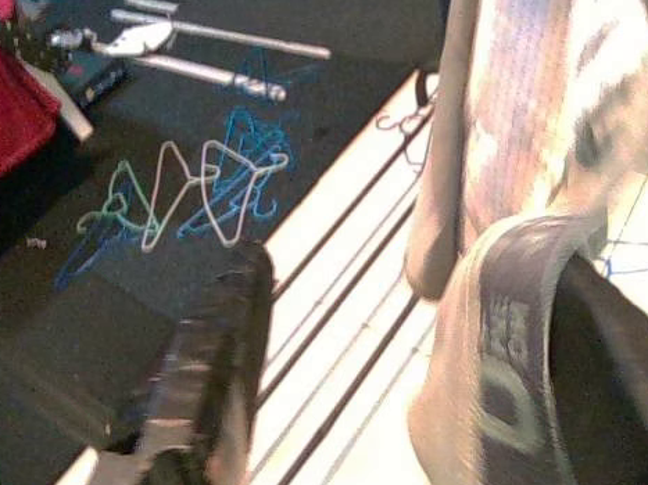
1. Camera-to-pixel (75, 398) range in meters? Digits only.
0.390
2. Camera-to-pixel (310, 383) range in meters? Digits only.
0.950
3. Camera-to-pixel (324, 294) range in meters? Digits only.
1.060
4. Camera-to-pixel (386, 128) range in meters? Digits only.
1.323
5. Camera-to-pixel (125, 183) range in meters? Digits only.
1.434
